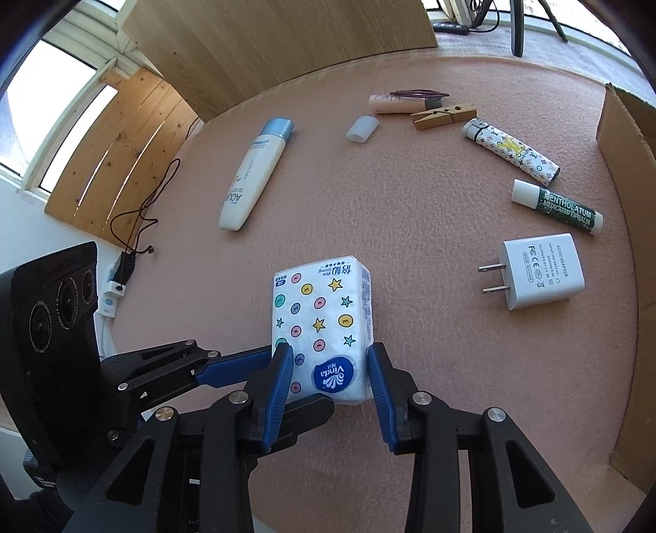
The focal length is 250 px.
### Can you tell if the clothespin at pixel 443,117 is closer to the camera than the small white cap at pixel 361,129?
yep

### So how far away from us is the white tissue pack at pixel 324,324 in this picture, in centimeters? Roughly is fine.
The white tissue pack at pixel 324,324 sits about 12 cm away.

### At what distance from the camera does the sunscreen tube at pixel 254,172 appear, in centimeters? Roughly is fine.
Looks like 23 cm.

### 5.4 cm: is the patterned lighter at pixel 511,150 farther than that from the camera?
yep

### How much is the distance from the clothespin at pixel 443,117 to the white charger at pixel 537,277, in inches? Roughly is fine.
About 6 in.

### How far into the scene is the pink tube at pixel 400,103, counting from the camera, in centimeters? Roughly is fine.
Close to 18 cm.

